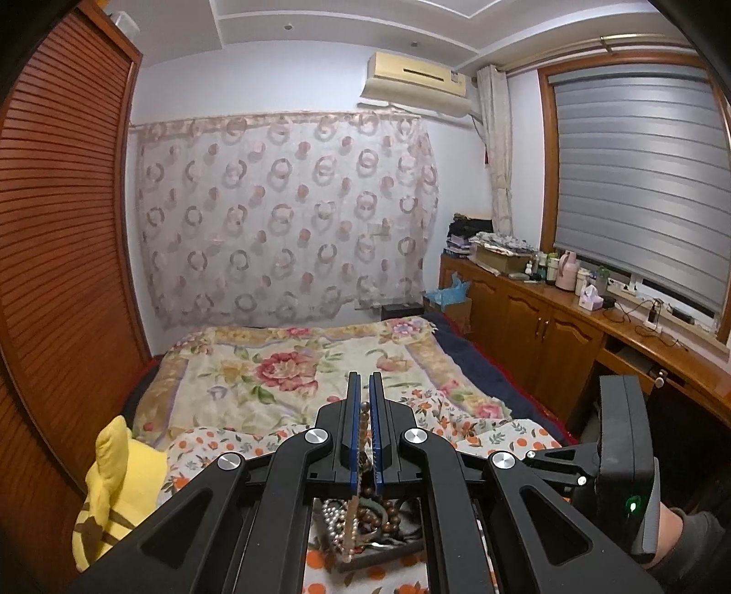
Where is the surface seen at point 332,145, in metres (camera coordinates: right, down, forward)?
(-0.234, -1.194, 1.764)

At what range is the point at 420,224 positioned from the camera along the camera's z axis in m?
2.139

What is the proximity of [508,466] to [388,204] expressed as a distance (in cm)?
214.7

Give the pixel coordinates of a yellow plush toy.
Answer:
(119, 485)

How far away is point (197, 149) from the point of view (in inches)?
57.77

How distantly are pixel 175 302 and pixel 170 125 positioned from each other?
4.446 feet

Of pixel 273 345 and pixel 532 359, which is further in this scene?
pixel 532 359

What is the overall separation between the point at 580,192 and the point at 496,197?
2.333ft

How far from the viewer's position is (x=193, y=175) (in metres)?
1.529

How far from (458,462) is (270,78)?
233.1 centimetres

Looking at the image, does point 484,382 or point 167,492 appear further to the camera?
point 484,382

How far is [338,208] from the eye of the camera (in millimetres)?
1953

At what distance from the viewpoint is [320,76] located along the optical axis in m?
1.538

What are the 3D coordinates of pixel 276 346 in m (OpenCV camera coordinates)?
(-0.423, 0.168, 1.281)

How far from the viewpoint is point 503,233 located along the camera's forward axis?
1.960 meters

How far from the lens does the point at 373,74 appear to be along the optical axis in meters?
1.476

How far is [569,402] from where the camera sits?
1.185 metres

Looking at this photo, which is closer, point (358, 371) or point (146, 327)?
point (358, 371)
